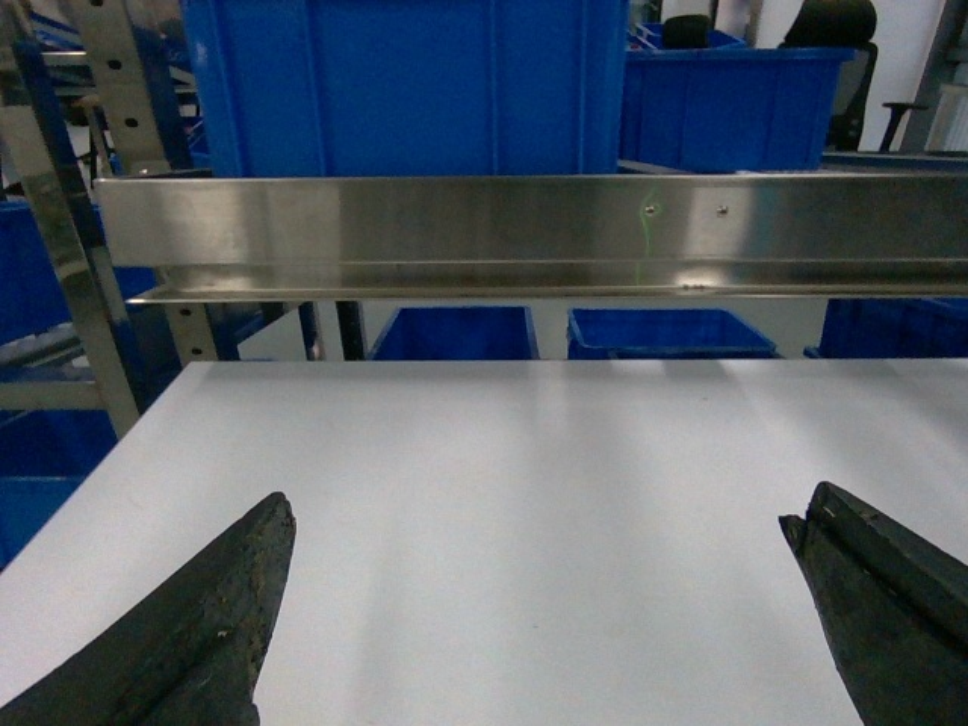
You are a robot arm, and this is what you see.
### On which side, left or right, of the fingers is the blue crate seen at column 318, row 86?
Left, no doubt.

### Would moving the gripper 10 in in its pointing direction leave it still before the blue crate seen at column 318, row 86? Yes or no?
yes

